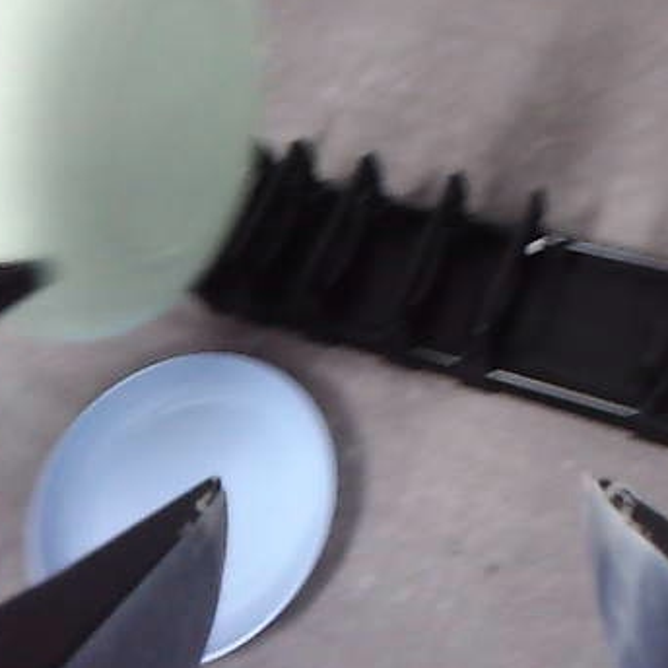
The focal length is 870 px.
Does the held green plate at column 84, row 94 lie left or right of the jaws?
Left for the held green plate at column 84, row 94.

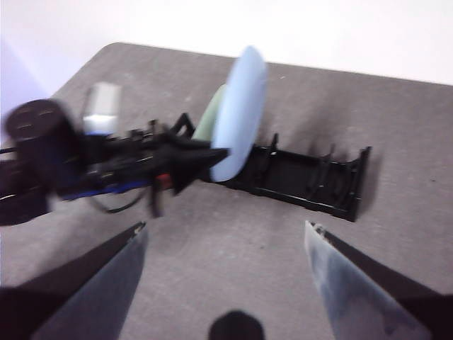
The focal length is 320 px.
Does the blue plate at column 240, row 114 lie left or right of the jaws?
Right for the blue plate at column 240, row 114.

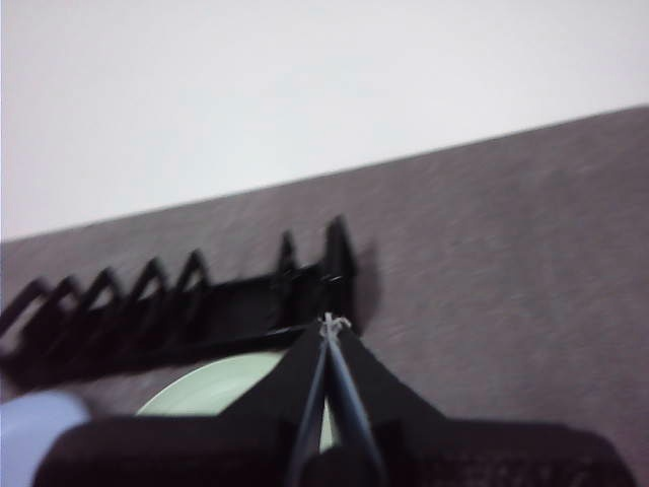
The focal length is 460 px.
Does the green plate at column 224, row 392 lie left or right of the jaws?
Left for the green plate at column 224, row 392.

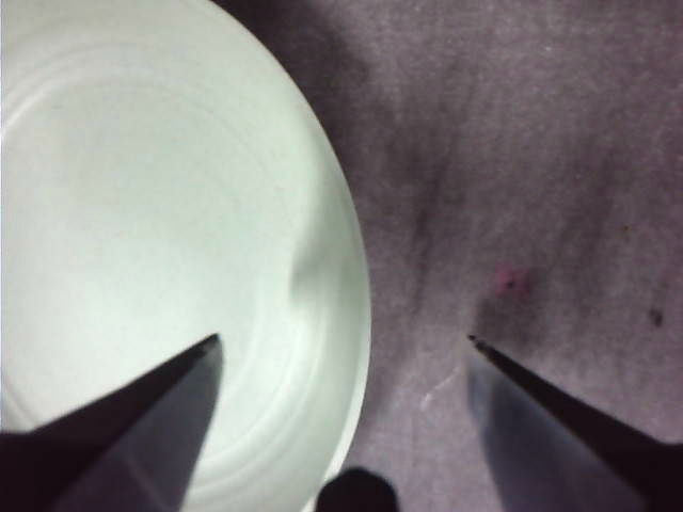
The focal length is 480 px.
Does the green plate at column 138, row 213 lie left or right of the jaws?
Left for the green plate at column 138, row 213.

